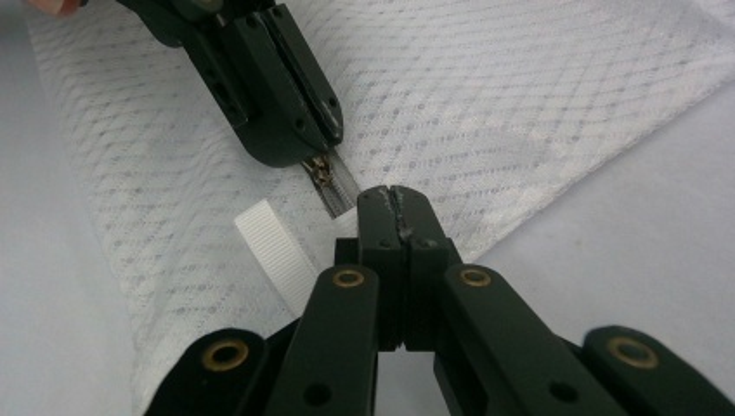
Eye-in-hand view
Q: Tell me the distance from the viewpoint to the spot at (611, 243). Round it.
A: 10 cm.
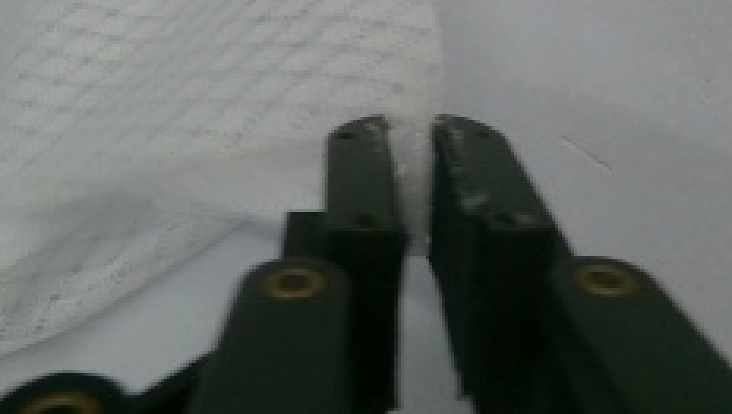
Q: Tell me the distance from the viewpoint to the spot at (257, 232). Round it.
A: 13 cm.
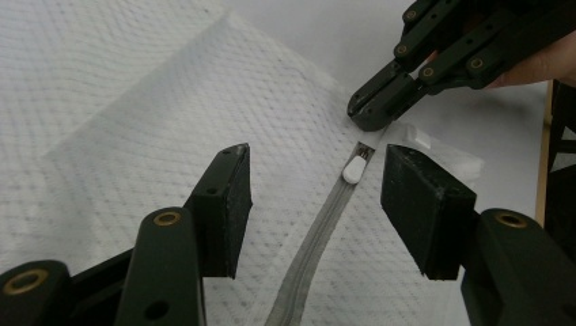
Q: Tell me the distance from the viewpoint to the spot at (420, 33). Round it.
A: 17 cm.
